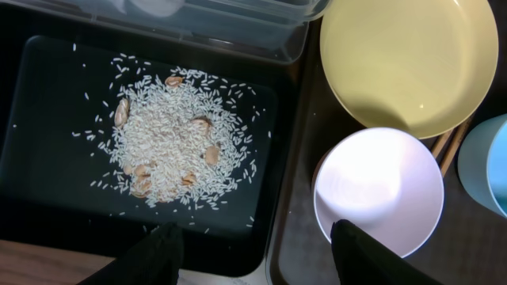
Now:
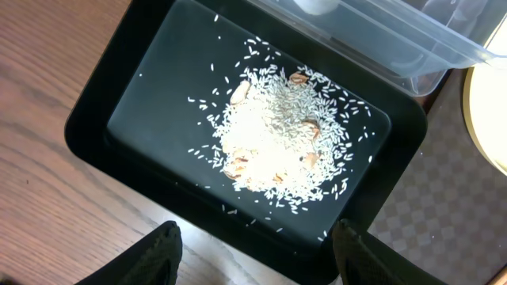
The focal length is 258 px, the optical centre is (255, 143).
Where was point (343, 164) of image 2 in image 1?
[245, 147]
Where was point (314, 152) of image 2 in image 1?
[213, 145]
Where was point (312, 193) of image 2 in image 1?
[226, 185]
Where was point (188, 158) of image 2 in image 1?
[93, 192]
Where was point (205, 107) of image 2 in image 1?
[93, 136]
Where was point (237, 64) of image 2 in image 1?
[110, 86]
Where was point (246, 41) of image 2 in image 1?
[113, 61]
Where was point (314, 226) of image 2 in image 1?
[239, 215]
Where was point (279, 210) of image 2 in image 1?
[200, 212]
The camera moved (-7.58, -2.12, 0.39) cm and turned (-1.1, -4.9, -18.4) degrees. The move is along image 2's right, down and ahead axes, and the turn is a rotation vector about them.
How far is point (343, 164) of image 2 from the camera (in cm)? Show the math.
Same point in image 1: (245, 147)
Lens distortion: small
With the camera's turn undone = (245, 147) rotated by (1.1, 4.9, 18.4) degrees = (267, 142)
Disparity in x = 267 - 343 = -76 px
Pixels from centre = 267 - 255 = 12 px
Depth = (focal length · move right - pixels from centre · move ahead) / disparity = (258 · (-7.58) - 12 · 0.39) / (-76) = (-1955.64 - 4.68) / (-76) = -1960.32 / (-76) = 25.8 cm
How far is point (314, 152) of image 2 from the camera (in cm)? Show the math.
Same point in image 1: (213, 145)
Lens distortion: small
With the camera's turn undone = (213, 145) rotated by (1.1, 4.9, 18.4) degrees = (237, 130)
Disparity in x = 237 - 314 = -77 px
Pixels from centre = 237 - 255 = -18 px
Depth = (focal length · move right - pixels from centre · move ahead) / disparity = (258 · (-7.58) - (-18) · 0.39) / (-77) = (-1955.64 - (-7.02)) / (-77) = -1948.62 / (-77) = 25.3 cm
